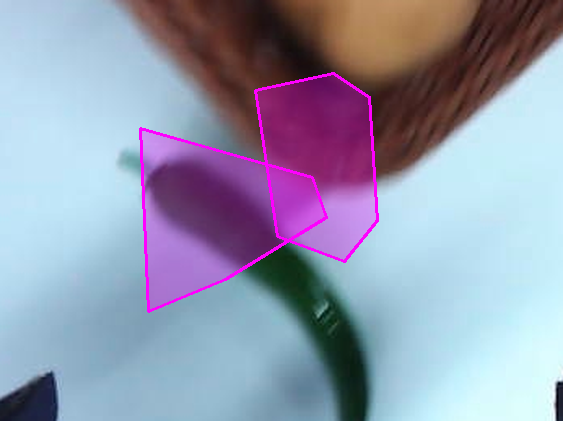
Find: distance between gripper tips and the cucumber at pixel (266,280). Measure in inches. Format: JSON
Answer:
{"estimate_in": 7.3}
